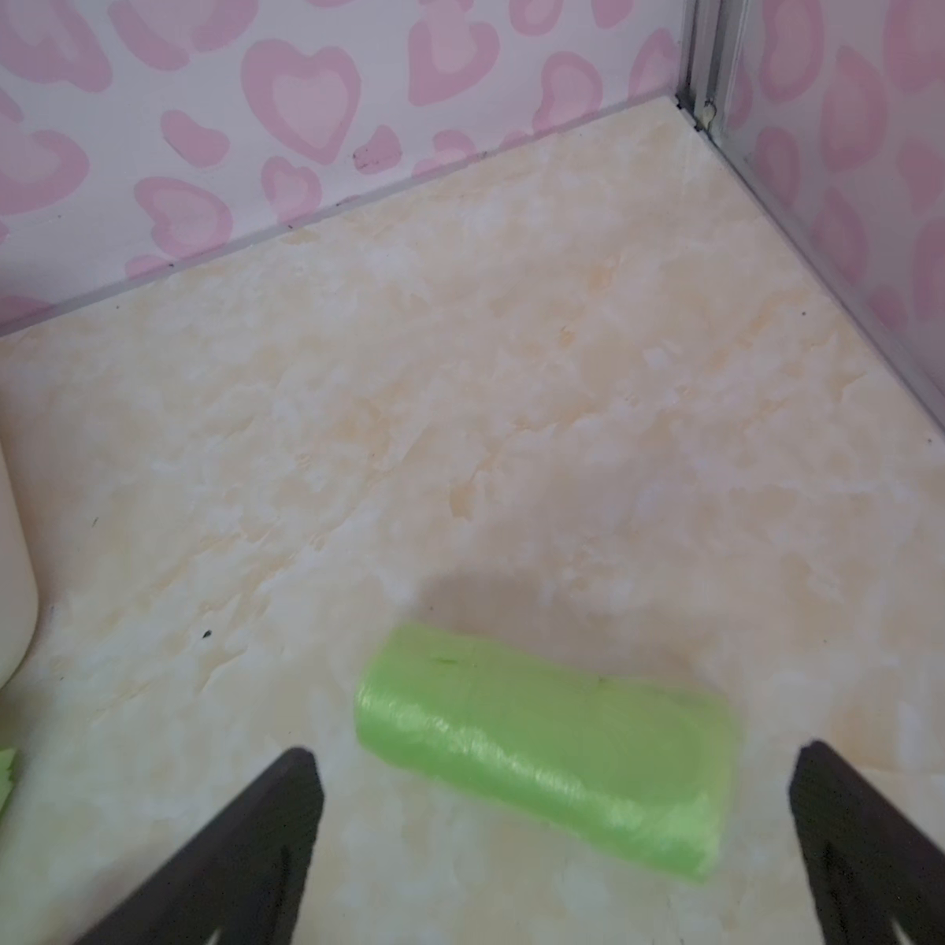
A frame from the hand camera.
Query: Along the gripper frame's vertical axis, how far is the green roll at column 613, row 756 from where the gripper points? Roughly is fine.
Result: down by 8 cm
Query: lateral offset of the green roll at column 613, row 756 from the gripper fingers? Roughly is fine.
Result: right by 2 cm
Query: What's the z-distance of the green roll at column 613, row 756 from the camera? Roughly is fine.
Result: 19 cm
